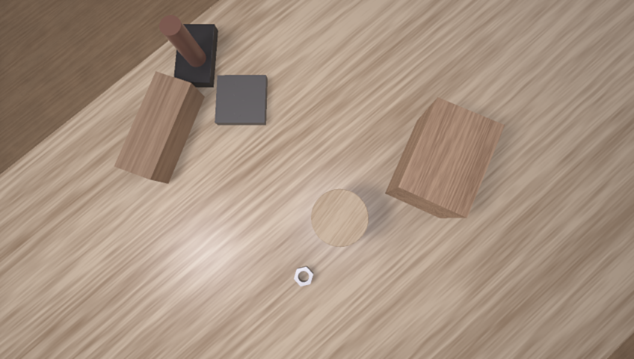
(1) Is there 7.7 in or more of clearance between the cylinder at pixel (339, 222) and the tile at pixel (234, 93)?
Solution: No.
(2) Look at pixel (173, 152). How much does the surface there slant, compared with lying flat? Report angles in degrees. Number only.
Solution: 90
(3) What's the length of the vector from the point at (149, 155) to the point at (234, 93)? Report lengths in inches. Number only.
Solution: 4.0
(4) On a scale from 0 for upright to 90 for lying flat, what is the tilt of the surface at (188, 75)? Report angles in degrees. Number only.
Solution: 90
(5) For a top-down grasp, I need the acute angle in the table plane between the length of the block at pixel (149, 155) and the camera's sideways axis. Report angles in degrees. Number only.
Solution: 70
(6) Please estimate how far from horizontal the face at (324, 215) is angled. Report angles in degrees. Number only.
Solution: 0
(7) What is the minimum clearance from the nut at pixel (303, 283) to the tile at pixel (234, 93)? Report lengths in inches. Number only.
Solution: 5.8
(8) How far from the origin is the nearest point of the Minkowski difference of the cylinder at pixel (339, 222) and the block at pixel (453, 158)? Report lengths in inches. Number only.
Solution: 1.1
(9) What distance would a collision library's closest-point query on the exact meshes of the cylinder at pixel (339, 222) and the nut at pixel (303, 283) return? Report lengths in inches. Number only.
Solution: 1.2
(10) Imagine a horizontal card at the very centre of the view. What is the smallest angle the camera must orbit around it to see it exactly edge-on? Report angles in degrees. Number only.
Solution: 82
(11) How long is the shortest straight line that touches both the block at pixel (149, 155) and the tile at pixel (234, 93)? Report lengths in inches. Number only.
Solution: 0.6
